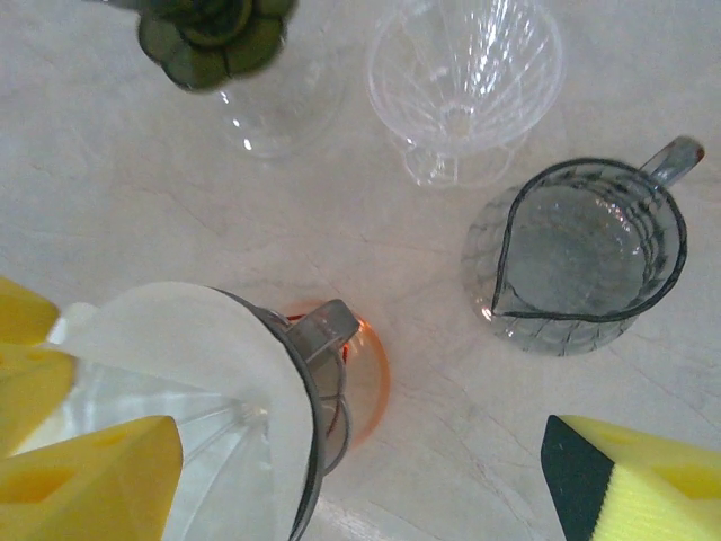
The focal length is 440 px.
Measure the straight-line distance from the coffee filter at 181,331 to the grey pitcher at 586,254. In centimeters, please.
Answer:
24.9
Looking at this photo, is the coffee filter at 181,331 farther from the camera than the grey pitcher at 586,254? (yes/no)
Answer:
no
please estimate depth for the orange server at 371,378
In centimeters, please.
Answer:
30.1
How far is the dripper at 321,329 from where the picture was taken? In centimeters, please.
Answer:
15.6
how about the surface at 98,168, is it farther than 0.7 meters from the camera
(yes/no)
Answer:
no
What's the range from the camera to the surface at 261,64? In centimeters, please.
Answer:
24.0
